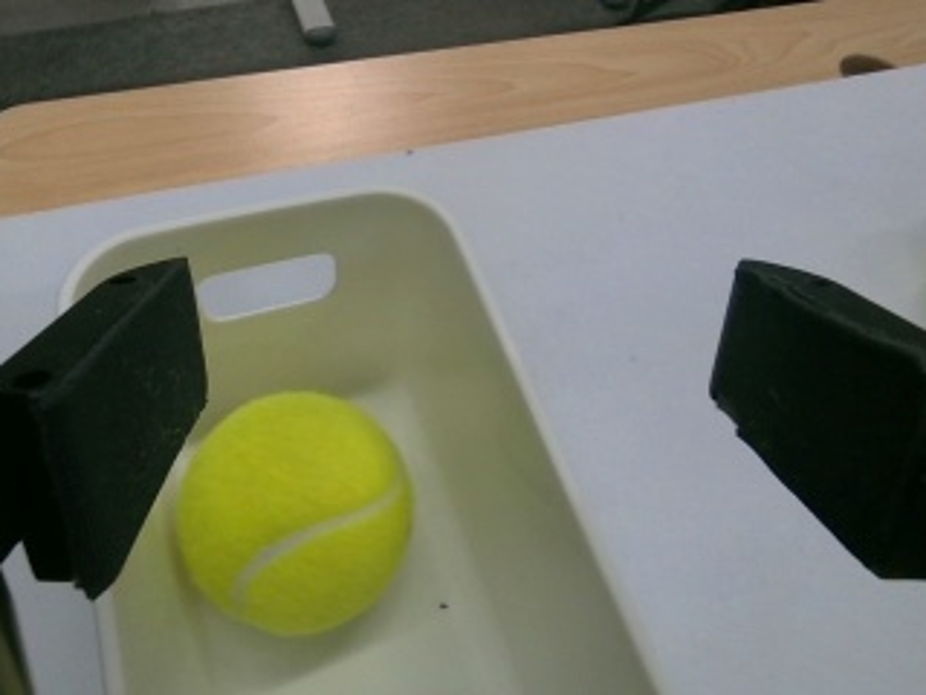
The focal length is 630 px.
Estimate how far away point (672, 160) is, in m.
0.331
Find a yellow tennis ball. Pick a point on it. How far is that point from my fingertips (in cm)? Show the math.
Where the fingertips would meet: pixel (447, 320), depth ≈ 10.8 cm
Yellow tennis ball: pixel (293, 511), depth ≈ 15.5 cm
Forward = object depth - fingertip depth = 15.5 - 10.8 = 4.7 cm
Right of the fingertips ≈ -3.6 cm
Down from the fingertips ≈ 4.5 cm
Straight-line distance = √(forward² + right² + down²) = √(4.7² + (-3.6)² + 4.5²) = 7.4 cm
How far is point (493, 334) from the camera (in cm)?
15.1
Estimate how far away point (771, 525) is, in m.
0.233
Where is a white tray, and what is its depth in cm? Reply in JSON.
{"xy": [478, 314], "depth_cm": 15.7}
